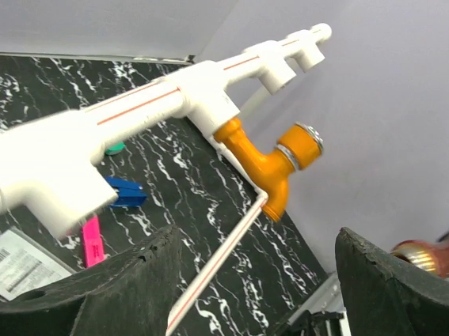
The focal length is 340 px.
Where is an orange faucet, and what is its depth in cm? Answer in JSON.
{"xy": [269, 168], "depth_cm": 29.8}
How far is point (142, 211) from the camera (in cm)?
64.4
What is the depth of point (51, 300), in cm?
6.9
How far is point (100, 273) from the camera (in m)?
0.091
